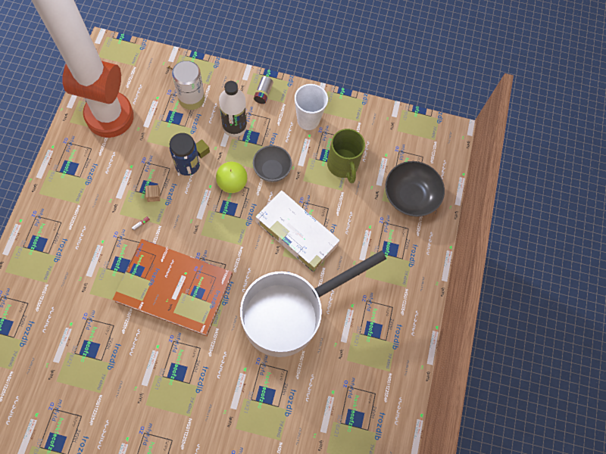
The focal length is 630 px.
Question: From where this photo was taken, how far away is the cube at 202,148? Roughly is fine. Don't use digits.
Answer: One hundred fifty centimetres.

Question: I want to know how far the box at 297,231 is from the spot at pixel 103,85. Roughly is fine. Don't use digits.
Answer: Fifty-three centimetres.

Question: Estimate the distance from the camera to the book at 173,287. Roughly is fine. Don't use digits.
Answer: One hundred thirty-eight centimetres.

Question: What is the depth value of the spot at pixel 430,49? Roughly is fine. Don't use digits.
Answer: Two hundred fifty centimetres.

Question: quick q: the spot at pixel 103,85 under 60 centimetres from the cam? Return a boolean.
Answer: False

Question: So how far away from us is the pot at 289,309 in this picture? Roughly is fine. Don't use digits.
Answer: One hundred forty centimetres.

